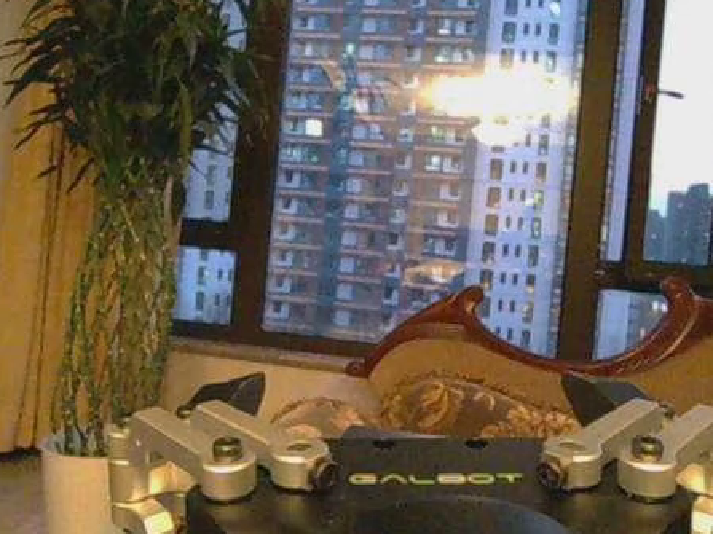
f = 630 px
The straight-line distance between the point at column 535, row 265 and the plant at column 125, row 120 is 1.47 m.
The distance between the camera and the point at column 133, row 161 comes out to 1.61 m.
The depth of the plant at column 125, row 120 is 1.57 m.
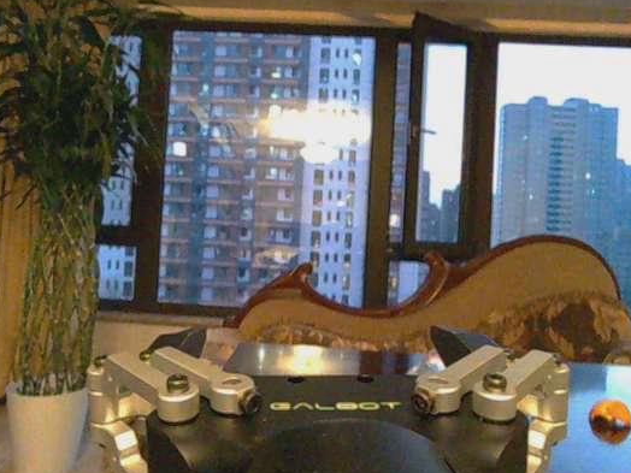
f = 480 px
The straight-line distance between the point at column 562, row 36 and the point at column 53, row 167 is 2.62 m.
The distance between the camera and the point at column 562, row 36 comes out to 2.63 m.
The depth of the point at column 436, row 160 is 2.58 m.
